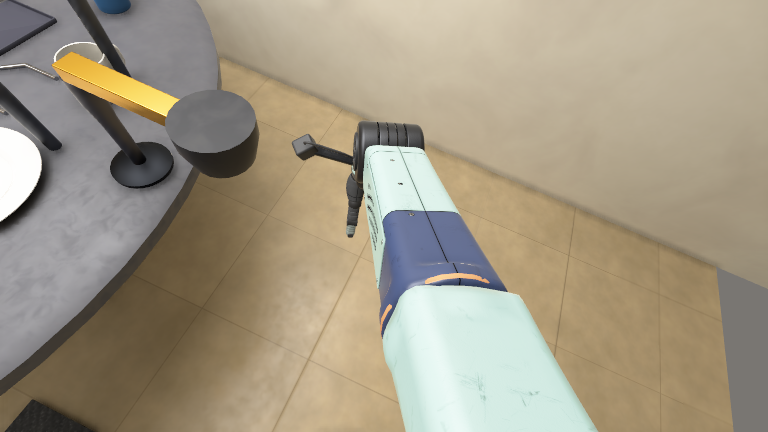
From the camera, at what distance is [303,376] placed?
48.89 inches

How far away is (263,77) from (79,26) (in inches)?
43.75

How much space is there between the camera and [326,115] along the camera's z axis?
1.851 m

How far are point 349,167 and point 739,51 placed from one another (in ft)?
4.706

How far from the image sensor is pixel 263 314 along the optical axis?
1.323 m

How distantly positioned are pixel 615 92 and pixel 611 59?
0.136 metres

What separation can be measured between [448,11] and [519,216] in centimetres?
98.4

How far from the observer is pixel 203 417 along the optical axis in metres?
1.142

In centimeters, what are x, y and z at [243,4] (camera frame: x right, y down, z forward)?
(-65.3, -98.3, 159.8)

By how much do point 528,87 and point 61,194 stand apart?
4.828 ft

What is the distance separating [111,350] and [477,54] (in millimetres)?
1723

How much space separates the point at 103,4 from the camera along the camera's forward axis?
0.861 m

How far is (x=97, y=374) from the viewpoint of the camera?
1.156 meters

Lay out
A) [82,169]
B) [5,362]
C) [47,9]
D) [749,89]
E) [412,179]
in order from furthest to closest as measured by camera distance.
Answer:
[749,89], [47,9], [82,169], [5,362], [412,179]

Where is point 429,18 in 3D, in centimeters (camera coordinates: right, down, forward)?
(17.4, -75.5, 131.5)

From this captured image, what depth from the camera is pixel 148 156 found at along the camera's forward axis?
680 mm

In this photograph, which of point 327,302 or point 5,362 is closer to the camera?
point 5,362

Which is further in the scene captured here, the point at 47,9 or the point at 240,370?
the point at 240,370

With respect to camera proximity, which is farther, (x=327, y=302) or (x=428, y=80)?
(x=428, y=80)

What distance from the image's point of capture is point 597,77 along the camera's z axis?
1248 millimetres

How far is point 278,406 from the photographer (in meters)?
1.187

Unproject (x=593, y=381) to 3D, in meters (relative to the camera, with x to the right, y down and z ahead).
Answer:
(0.843, 0.666, 1.383)

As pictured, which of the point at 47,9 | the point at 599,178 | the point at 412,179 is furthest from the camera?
the point at 599,178
